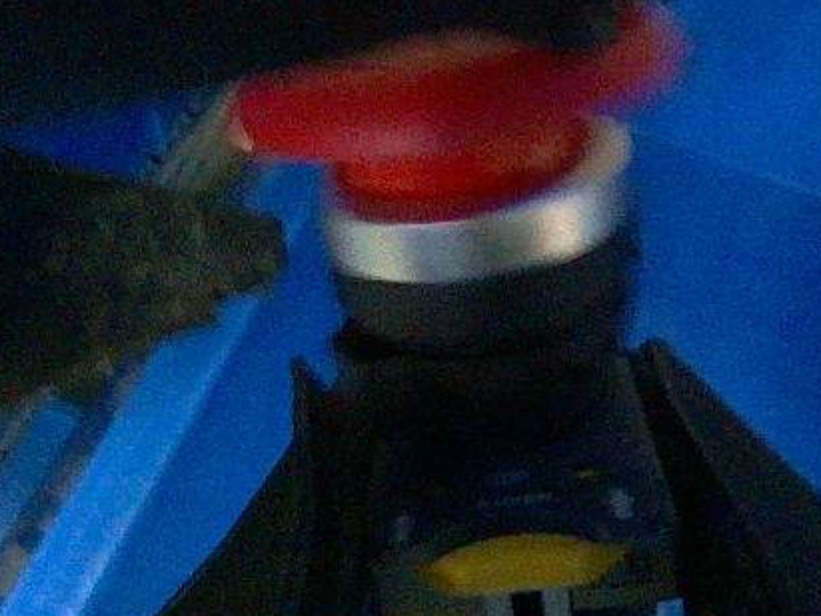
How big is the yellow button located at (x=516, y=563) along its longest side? 1.8 centimeters or so.
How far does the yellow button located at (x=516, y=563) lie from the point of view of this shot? 7.1 centimeters, roughly.
